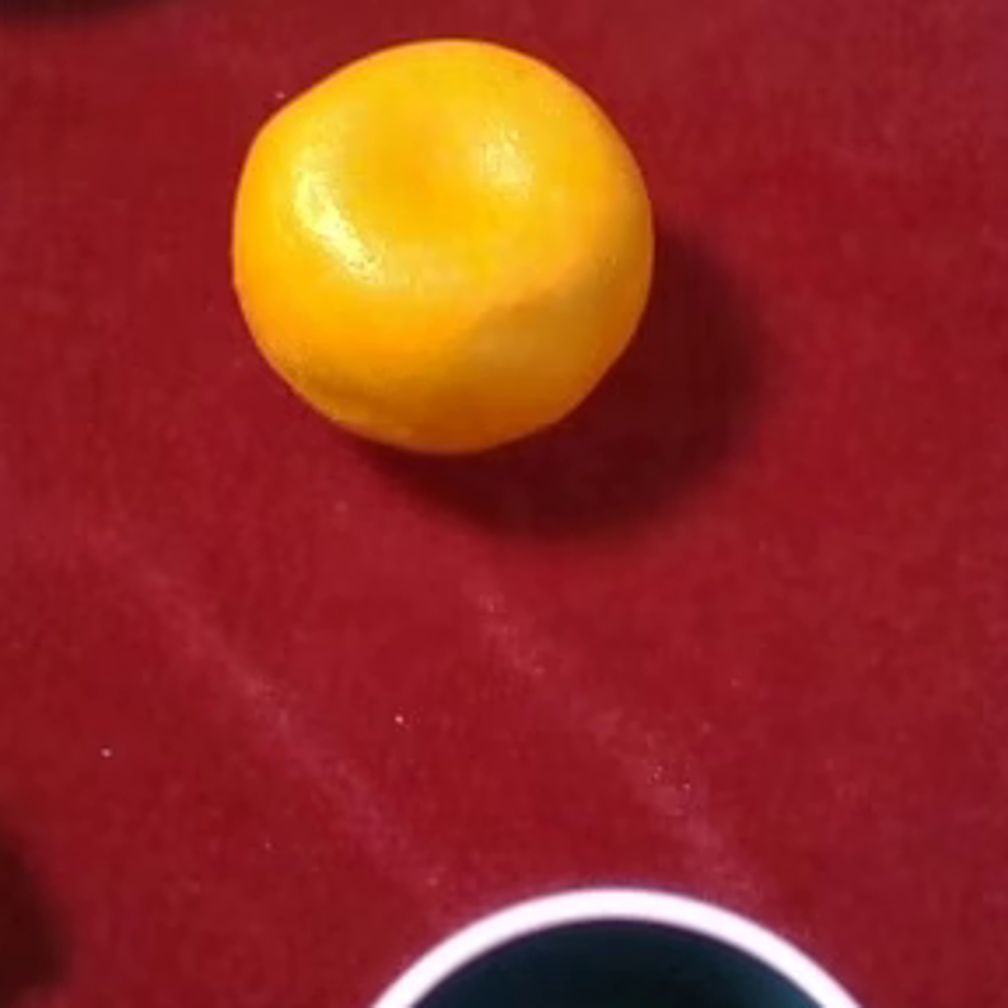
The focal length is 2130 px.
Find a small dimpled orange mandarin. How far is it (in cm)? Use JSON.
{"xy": [439, 211], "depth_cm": 35.2}
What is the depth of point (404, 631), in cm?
37.7
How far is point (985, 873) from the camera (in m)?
0.357
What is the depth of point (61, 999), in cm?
34.8
